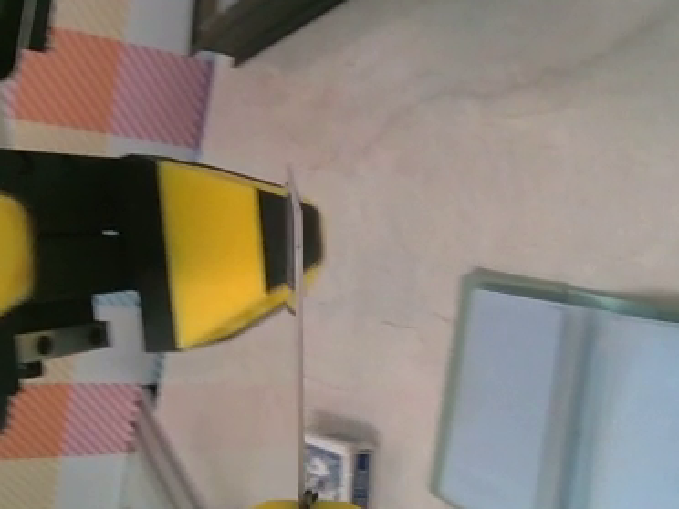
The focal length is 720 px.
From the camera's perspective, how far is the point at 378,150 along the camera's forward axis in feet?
1.343

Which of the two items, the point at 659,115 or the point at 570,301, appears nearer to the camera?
the point at 659,115

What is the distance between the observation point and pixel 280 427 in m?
0.482

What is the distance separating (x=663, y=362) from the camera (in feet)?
0.783

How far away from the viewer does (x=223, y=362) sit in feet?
1.897

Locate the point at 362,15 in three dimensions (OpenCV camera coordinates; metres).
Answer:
(0.013, -0.145, 0.439)

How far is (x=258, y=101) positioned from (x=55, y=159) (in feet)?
1.203

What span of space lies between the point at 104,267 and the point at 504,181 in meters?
0.181

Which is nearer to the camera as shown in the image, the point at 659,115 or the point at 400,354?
the point at 659,115

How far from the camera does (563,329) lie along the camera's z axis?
0.280 metres

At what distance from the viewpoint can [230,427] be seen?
21.72 inches

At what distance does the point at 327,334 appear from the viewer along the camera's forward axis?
440mm

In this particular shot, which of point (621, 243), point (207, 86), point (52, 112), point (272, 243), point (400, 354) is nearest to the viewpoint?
point (272, 243)

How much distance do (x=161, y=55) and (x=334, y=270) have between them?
35.9 centimetres

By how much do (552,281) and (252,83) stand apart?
35.2 cm

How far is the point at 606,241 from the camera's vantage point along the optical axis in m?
0.273

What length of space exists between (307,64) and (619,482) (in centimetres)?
34.3

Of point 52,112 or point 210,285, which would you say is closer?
point 210,285

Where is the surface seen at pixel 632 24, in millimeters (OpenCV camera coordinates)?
(108, -85, 272)

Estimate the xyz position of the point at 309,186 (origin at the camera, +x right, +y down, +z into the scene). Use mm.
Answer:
(-21, -45, 478)

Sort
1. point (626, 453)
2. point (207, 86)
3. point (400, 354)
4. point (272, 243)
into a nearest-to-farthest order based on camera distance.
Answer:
point (272, 243) < point (626, 453) < point (400, 354) < point (207, 86)

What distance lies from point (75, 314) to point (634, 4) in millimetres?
227

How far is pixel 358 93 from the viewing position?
1.419 feet
